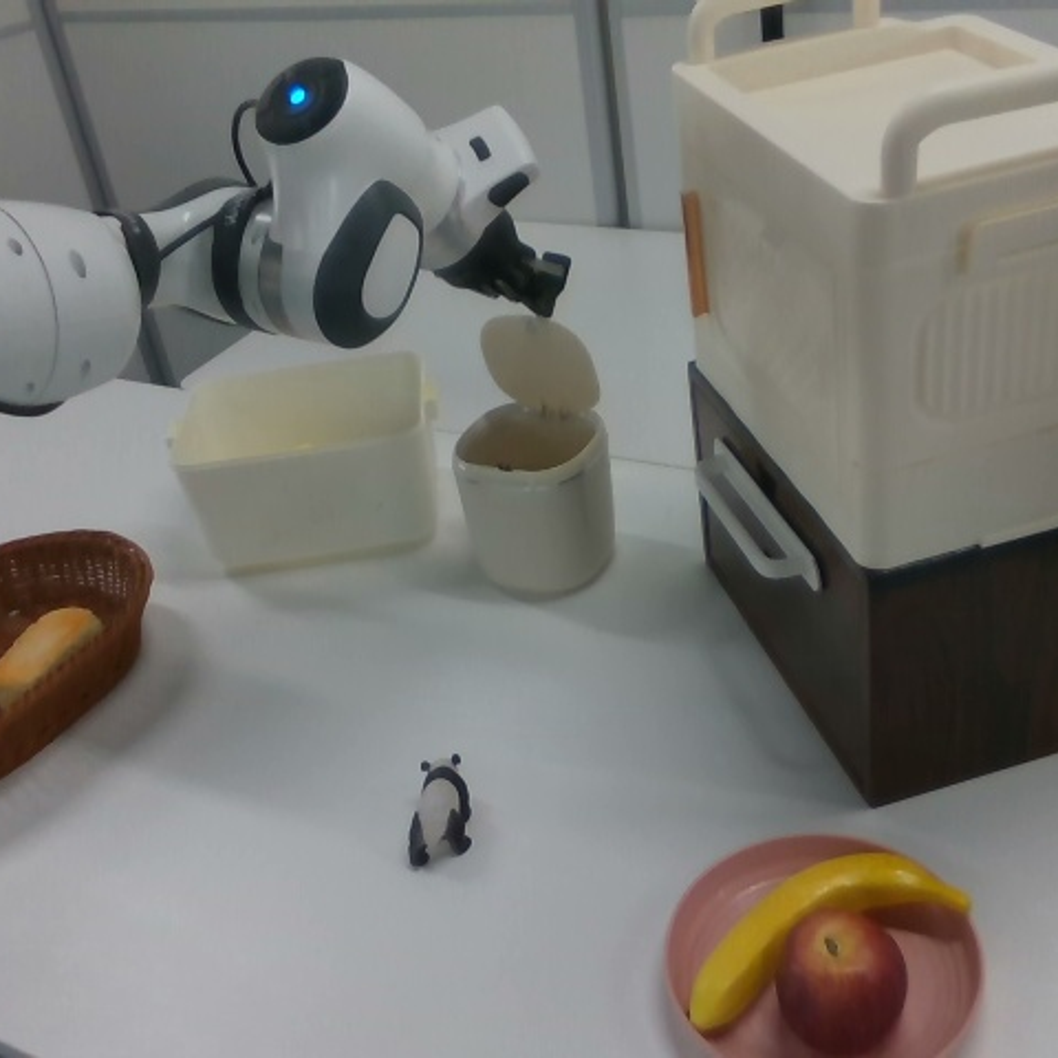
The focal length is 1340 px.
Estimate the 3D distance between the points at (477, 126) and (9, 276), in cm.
41.7
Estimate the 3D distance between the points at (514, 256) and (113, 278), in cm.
40.1
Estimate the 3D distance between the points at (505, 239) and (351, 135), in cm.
19.9
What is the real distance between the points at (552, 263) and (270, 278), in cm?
26.4
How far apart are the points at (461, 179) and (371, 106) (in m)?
0.109
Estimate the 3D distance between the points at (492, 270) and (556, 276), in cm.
5.8
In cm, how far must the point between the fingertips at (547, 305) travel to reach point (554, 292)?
8.6
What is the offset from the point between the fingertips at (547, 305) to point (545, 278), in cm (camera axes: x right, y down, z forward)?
0.0, -0.5, -9.7
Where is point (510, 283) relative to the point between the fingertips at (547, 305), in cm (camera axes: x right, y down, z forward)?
-2.8, -0.2, -9.3
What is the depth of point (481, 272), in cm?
102.9
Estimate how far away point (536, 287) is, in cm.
111.7
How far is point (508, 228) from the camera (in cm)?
103.0
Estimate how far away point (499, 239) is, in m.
1.021
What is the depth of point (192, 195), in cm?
92.9
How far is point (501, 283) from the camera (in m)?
1.074
